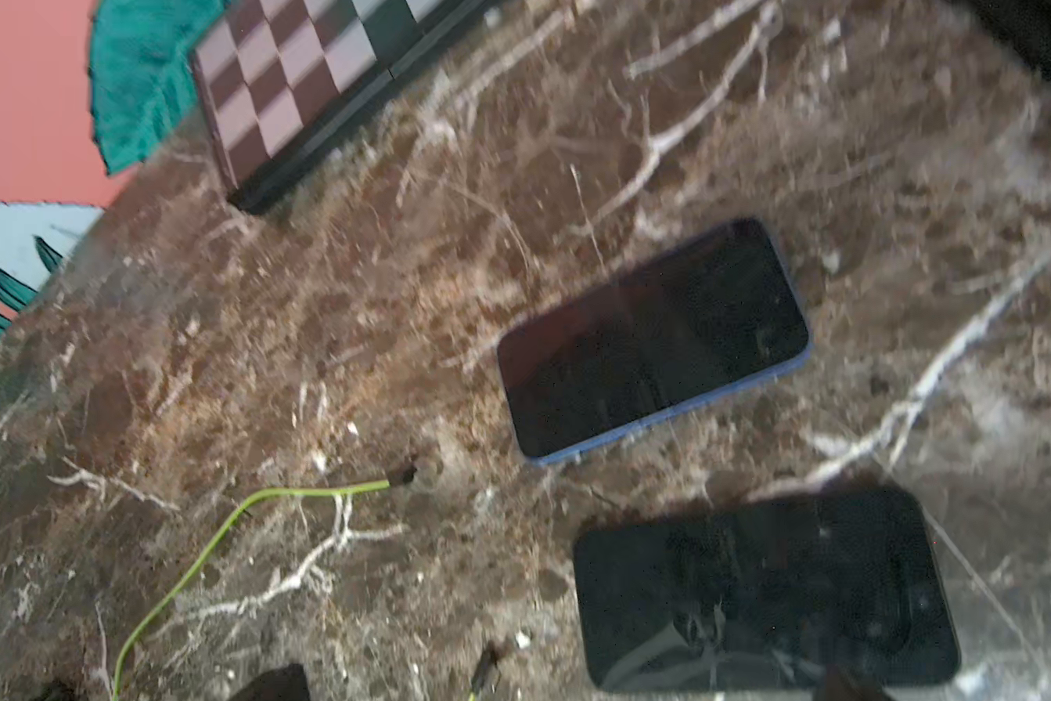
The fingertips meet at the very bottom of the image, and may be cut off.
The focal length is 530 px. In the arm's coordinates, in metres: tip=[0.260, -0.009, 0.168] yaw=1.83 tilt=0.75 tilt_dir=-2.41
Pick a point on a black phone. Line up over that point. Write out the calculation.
Black phone: pixel (747, 598)
Spot straight below the gripper: (694, 582)
Error right in the image ≈ 0.022 m
Error up in the image ≈ -0.004 m
Image right, in the arm's axes = (cos(yaw), sin(yaw)) = (cos(1.83), sin(1.83)) = (-0.256, 0.967)
Image up, in the arm's axes = (-sin(yaw), cos(yaw)) = (-0.967, -0.256)
Move = error right × image right + error up × image up = 0.022 × (-0.256, 0.967) + (-0.004) × (-0.967, -0.256) = (-0.002, 0.022) m
Target = tip + move = (0.260, -0.009) + (-0.002, 0.022) = (0.258, 0.013) m
Distance to move = √((-0.002)² + 0.022²) = 0.022 m
Already lined up (within 0.02 m)? 0.022 ≥ 0.02, so no
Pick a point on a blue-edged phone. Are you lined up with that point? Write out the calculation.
Blue-edged phone: pixel (696, 327)
Spot straight below the gripper: (694, 582)
Error right in the image ≈ 0.005 m
Error up in the image ≈ 0.108 m
Image right, in the arm's axes = (cos(yaw), sin(yaw)) = (cos(1.83), sin(1.83)) = (-0.256, 0.967)
Image up, in the arm's axes = (-sin(yaw), cos(yaw)) = (-0.967, -0.256)
Move = error right × image right + error up × image up = 0.005 × (-0.256, 0.967) + 0.108 × (-0.967, -0.256) = (-0.106, -0.023) m
Target = tip + move = (0.260, -0.009) + (-0.106, -0.023) = (0.154, -0.032) m
Distance to move = √((-0.106)² + (-0.023)²) = 0.108 m
Lined up (within 0.02 m)? 0.108 ≥ 0.02, so no
